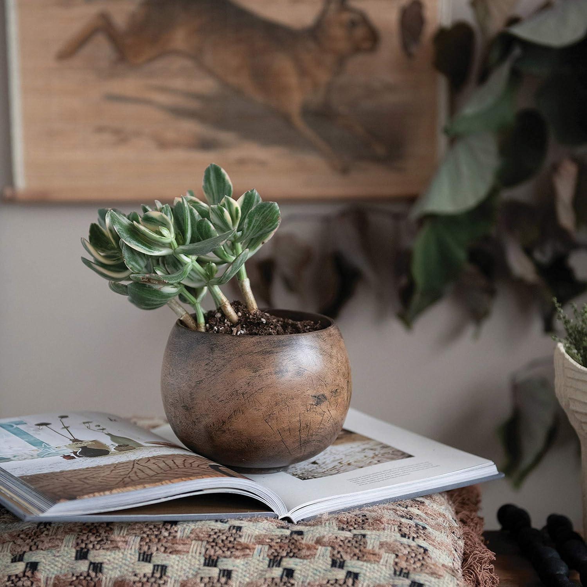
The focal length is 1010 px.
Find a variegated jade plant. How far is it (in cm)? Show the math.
Pixel: (184, 248)
Opposite edges: (87, 266), (279, 224)
Apparent size = sqrt((279 - 87)^2 + (266 - 224)^2) = 197 px
Actual size: about 13.9 cm
Distance from the camera = focal length * actual size / apparent size = 1010 * 13.9 / 197 = 71.3 cm
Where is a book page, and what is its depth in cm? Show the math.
Pixel: (367, 463)
Opposite edges: (249, 477), (490, 461)
Apparent size = sqrt((490 - 249)^2 + (477 - 461)^2) = 242 px
Actual size: about 18.2 cm
Distance from the camera = focal length * actual size / apparent size = 1010 * 18.2 / 242 = 76.0 cm
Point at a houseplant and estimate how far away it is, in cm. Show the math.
Pixel: (229, 340)
Opposite edges: (147, 206), (305, 457)
Apparent size = sqrt((305 - 147)^2 + (457 - 206)^2) = 297 px
Actual size: about 20.8 cm
Distance from the camera = focal length * actual size / apparent size = 1010 * 20.8 / 297 = 70.7 cm
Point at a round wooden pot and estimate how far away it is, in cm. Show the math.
Pixel: (258, 392)
Opposite edges: (162, 395), (351, 388)
Apparent size = sqrt((351 - 162)^2 + (395 - 388)^2) = 189 px
Actual size: about 13.2 cm
Distance from the camera = focal length * actual size / apparent size = 1010 * 13.2 / 189 = 70.5 cm
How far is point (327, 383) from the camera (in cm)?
71.9
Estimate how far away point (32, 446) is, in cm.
72.7
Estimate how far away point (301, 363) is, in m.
0.706
